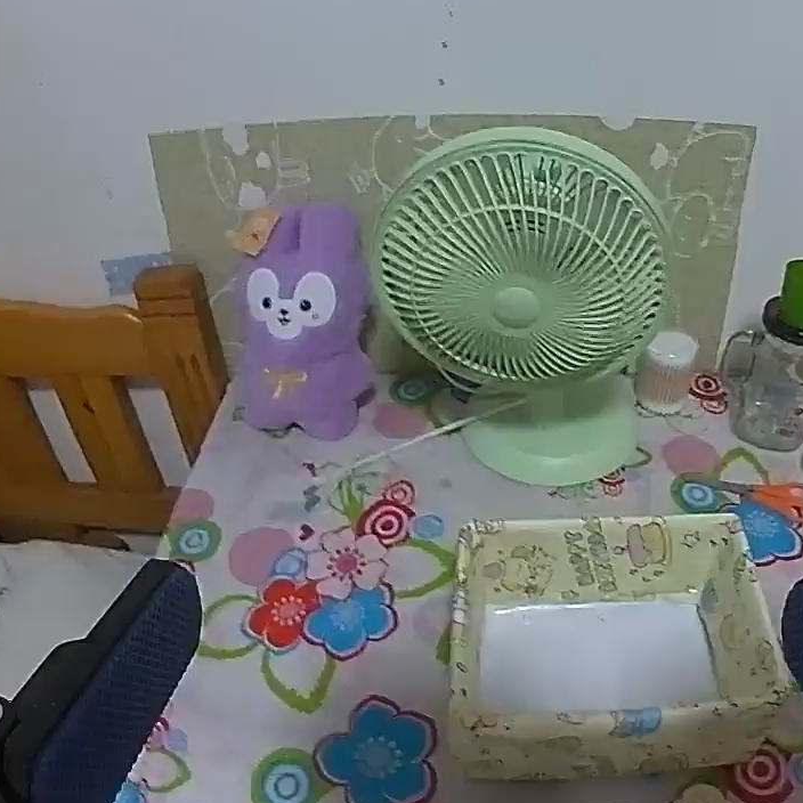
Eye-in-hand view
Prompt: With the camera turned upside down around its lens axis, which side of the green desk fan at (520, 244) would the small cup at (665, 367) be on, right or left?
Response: left

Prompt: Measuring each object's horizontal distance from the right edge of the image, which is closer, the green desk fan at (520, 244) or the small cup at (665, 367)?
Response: the small cup

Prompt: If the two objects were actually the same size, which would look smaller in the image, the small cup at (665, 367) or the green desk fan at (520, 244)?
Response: the small cup

